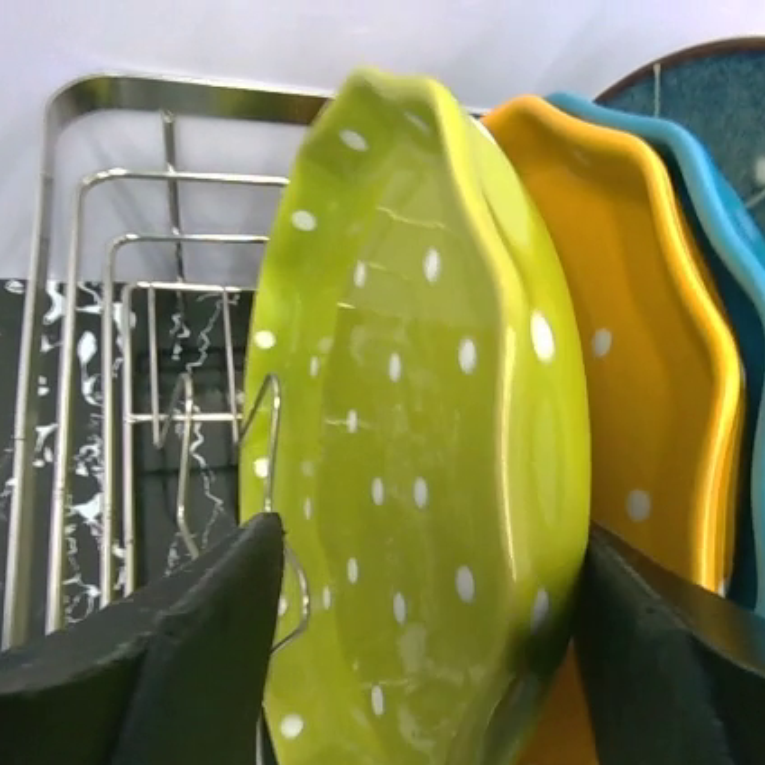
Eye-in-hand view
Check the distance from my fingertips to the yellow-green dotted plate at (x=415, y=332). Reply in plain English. roughly 0.042 m
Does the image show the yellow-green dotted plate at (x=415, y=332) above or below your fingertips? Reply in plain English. The yellow-green dotted plate at (x=415, y=332) appears above the fingertips in the image.
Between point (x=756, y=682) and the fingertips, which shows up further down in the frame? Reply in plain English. In the frame, point (x=756, y=682) appears further down.
